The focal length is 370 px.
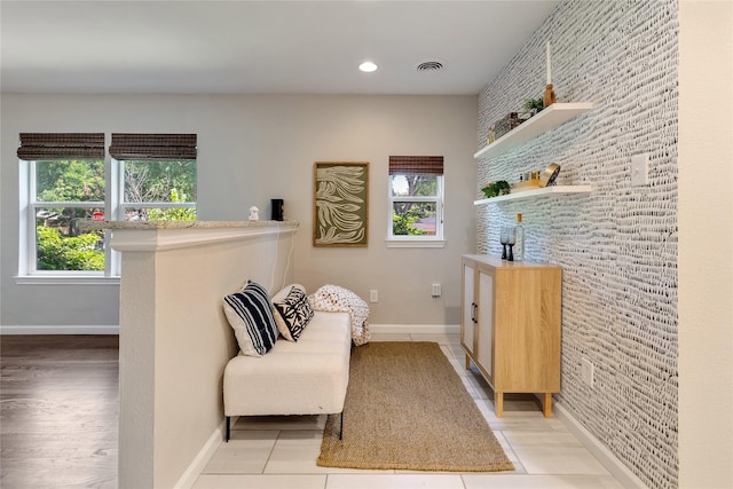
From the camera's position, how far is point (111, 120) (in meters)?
3.76

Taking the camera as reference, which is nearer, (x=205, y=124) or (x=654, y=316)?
(x=654, y=316)

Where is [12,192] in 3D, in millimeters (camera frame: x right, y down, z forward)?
(-3609, -525, 3742)

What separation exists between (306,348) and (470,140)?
9.07ft

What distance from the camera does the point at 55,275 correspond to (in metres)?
3.81

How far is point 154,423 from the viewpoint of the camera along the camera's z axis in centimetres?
131

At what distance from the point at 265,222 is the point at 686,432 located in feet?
7.87

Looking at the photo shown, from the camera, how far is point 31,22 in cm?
247

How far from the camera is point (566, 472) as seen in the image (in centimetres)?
170

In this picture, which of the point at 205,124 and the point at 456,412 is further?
the point at 205,124

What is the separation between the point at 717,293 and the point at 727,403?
43cm

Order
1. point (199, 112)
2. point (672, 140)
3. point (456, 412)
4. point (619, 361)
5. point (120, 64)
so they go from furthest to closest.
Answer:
point (199, 112)
point (120, 64)
point (456, 412)
point (619, 361)
point (672, 140)

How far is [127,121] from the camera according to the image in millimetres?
3766

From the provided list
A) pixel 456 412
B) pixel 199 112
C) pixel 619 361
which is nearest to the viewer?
pixel 619 361

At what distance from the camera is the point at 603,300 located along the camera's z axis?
1.81 meters

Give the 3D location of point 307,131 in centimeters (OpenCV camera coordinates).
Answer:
(-60, -116, 375)

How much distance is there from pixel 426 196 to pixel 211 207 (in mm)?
2238

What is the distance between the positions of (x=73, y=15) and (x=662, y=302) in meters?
3.64

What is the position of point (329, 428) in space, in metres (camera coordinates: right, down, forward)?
(-0.21, 1.02, 2.03)

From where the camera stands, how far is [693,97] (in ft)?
4.50

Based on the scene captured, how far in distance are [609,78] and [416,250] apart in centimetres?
231

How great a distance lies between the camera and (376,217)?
12.4 feet

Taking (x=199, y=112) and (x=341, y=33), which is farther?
(x=199, y=112)
